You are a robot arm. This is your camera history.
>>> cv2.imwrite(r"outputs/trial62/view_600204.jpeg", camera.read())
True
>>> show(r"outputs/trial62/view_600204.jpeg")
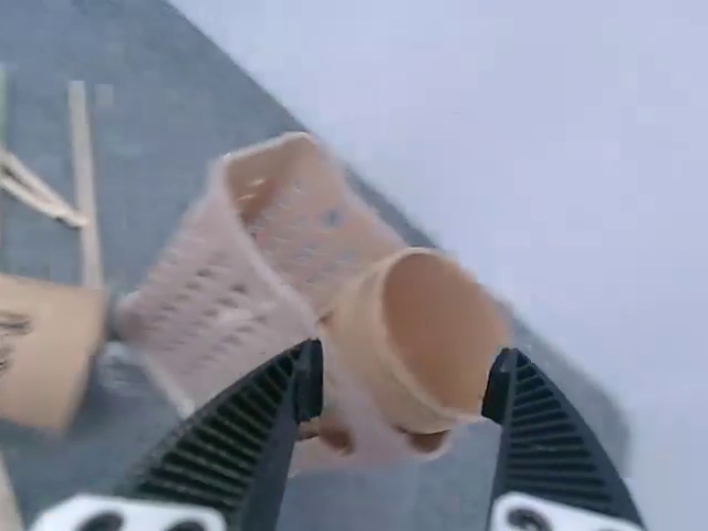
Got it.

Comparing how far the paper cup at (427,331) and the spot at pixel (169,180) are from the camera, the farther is the spot at pixel (169,180).
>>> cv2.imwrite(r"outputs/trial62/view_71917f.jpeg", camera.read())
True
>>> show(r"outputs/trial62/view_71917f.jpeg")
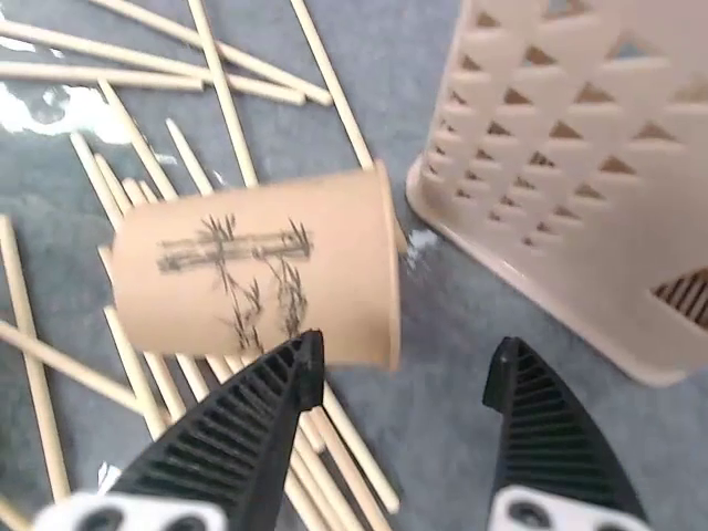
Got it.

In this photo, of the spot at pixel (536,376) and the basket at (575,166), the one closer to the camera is the spot at pixel (536,376).
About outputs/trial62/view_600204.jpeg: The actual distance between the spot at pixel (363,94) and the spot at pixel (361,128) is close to 35 mm.
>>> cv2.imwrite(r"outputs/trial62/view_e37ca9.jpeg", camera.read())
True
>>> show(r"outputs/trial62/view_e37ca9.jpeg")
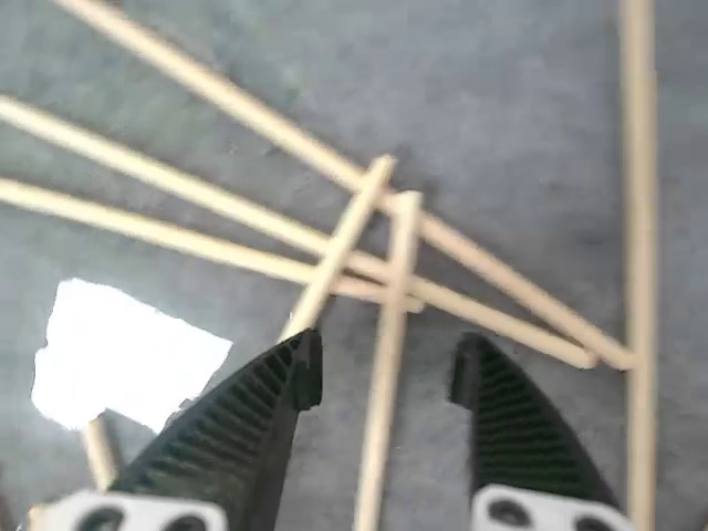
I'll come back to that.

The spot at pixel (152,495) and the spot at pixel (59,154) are 120 mm apart.
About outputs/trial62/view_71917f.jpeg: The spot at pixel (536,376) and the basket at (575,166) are 60 mm apart.
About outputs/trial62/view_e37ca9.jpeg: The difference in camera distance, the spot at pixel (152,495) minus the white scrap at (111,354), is -81 mm.
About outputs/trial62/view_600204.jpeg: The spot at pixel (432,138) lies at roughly 468 mm from the camera.
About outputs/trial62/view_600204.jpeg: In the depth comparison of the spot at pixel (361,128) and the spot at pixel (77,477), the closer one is the spot at pixel (77,477).
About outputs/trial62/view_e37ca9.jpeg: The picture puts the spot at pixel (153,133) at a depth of 152 mm.
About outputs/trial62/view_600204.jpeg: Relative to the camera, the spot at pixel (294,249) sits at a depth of 293 mm.
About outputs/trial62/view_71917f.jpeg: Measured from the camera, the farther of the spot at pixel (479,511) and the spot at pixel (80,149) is the spot at pixel (80,149).
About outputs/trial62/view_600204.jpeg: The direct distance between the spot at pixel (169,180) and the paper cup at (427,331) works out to 230 mm.
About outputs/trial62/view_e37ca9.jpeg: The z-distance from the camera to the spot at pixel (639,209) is 145 mm.
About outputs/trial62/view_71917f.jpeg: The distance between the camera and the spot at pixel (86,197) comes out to 231 mm.
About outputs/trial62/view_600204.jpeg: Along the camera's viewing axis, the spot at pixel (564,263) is 528 mm out.
